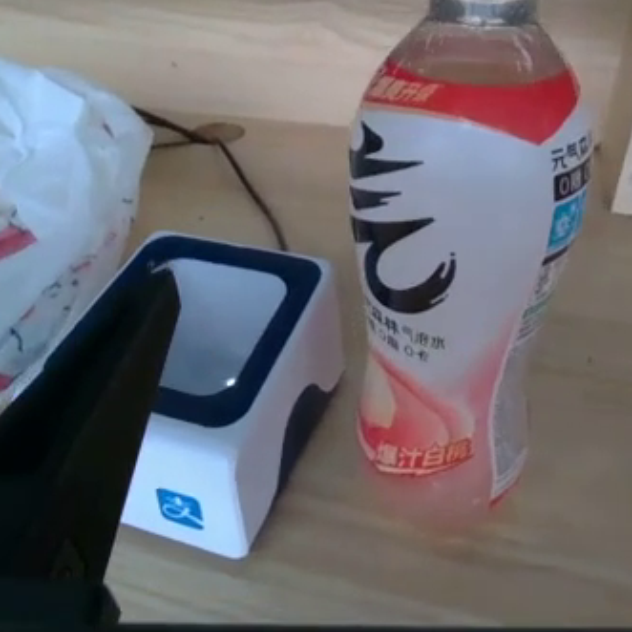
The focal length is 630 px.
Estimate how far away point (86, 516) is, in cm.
8.2
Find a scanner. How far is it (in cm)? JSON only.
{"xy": [218, 382], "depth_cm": 23.4}
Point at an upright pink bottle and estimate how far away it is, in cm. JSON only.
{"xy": [459, 369], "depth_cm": 18.7}
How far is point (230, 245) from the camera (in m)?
0.286
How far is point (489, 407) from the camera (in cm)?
20.2
